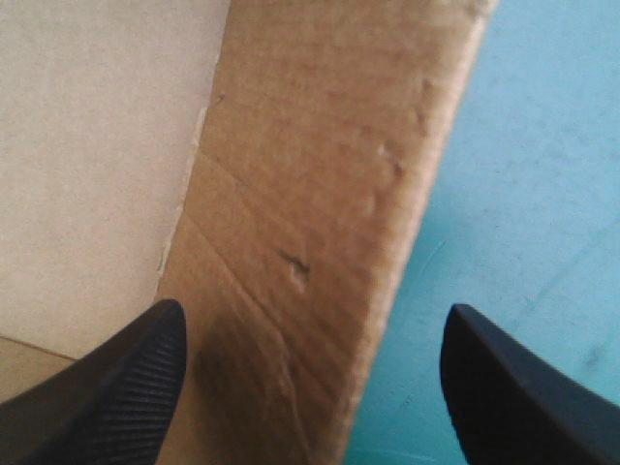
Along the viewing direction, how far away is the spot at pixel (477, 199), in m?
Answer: approx. 0.174 metres
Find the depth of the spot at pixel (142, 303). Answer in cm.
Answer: approx. 19.1 centimetres
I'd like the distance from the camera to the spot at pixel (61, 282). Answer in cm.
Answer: approx. 19.3 centimetres
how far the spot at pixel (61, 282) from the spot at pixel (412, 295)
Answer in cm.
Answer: approx. 13.8 centimetres
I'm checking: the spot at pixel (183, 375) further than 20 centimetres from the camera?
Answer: no
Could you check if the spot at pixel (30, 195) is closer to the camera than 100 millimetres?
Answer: no
